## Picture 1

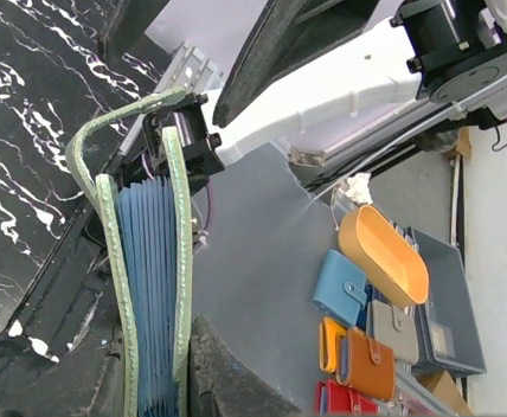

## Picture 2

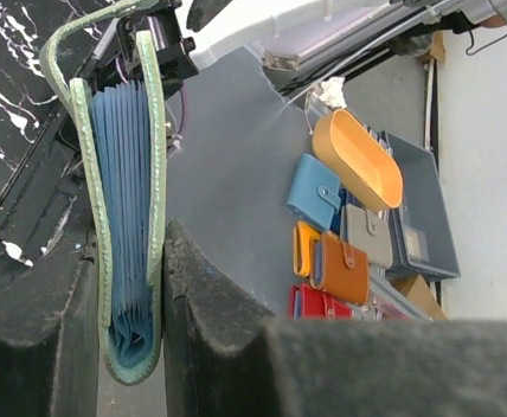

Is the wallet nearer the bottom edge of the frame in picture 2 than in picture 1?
No.
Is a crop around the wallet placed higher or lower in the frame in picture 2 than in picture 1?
Higher.
